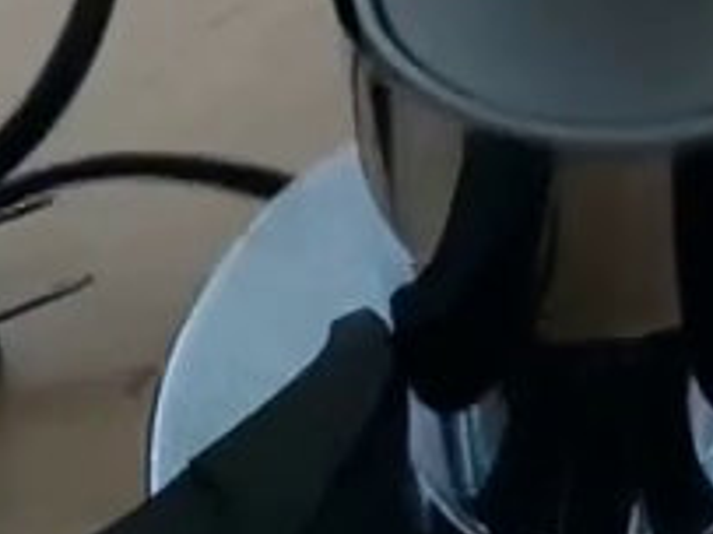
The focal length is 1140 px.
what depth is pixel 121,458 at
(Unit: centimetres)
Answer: 15.9cm
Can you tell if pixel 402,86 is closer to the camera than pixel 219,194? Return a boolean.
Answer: true
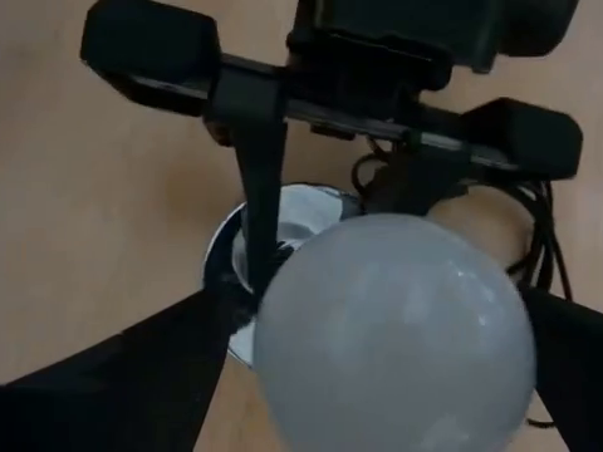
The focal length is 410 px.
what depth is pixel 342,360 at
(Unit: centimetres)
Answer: 8.1cm
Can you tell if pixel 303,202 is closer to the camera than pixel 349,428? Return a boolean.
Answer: false
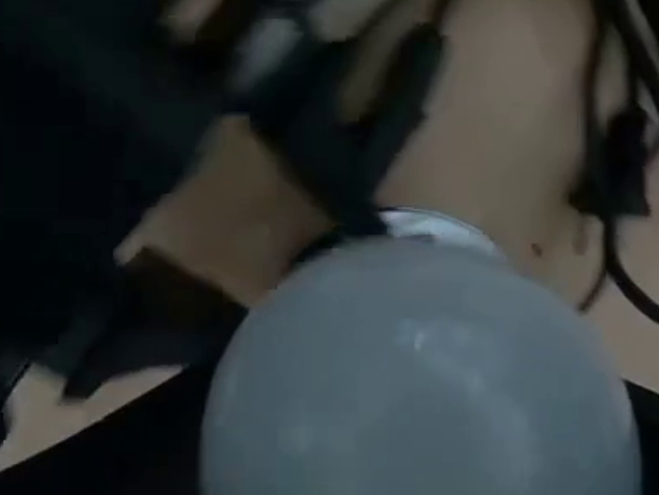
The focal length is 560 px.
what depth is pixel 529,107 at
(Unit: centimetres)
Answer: 20.0cm
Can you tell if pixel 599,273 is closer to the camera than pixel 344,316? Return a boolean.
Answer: false
